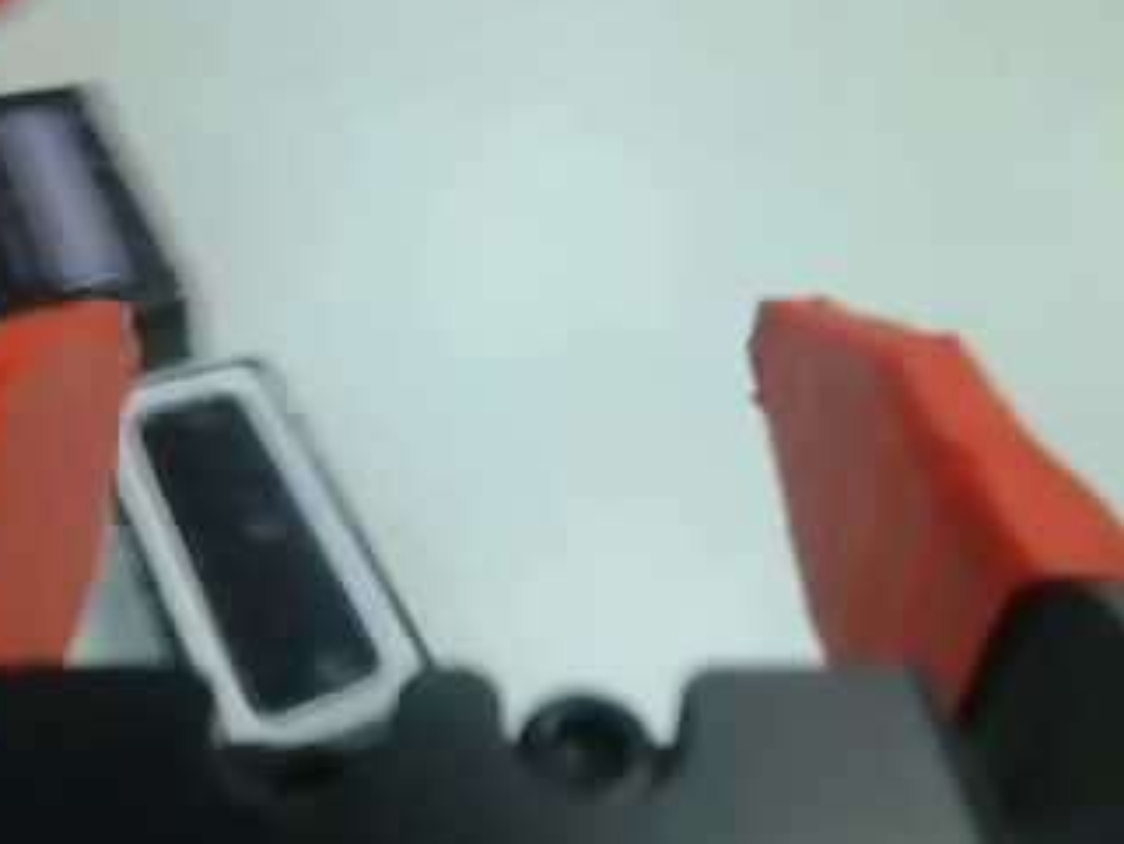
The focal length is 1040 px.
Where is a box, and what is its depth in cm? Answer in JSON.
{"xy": [320, 702], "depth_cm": 20.4}
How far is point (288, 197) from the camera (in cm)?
34.7
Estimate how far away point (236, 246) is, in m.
0.33
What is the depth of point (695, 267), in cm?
34.7
